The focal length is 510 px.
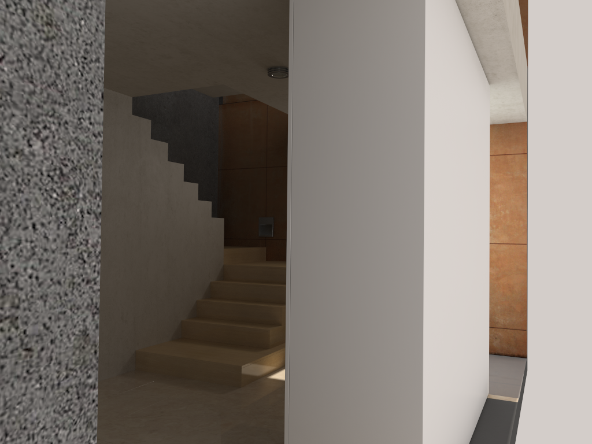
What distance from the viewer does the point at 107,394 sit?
3995 mm

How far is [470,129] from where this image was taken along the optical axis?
10.3 ft

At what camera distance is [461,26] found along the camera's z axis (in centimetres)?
281

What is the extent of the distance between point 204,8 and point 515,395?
12.2 ft

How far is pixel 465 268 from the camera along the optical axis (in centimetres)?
297

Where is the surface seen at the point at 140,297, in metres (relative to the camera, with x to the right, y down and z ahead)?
(-1.45, 0.70, 4.78)

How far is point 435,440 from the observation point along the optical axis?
2192 mm

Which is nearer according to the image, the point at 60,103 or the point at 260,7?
the point at 60,103

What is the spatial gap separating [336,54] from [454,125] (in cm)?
80

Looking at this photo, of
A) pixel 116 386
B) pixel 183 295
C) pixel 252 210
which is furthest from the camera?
pixel 252 210

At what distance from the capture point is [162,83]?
13.9ft

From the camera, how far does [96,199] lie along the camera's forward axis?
28cm

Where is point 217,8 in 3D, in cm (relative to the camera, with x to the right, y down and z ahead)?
(-43, -117, 281)

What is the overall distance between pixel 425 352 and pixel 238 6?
201 cm

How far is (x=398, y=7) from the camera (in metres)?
2.06

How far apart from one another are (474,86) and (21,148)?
3.42 m

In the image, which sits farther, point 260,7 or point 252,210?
point 252,210

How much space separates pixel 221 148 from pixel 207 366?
369 centimetres

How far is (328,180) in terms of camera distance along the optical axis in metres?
2.17

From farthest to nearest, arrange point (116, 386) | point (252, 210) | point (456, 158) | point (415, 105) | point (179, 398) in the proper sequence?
1. point (252, 210)
2. point (116, 386)
3. point (179, 398)
4. point (456, 158)
5. point (415, 105)

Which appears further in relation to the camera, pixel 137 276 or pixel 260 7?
pixel 137 276

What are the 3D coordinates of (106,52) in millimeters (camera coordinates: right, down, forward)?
(-1304, -1161, 3521)

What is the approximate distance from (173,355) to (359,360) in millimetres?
2870
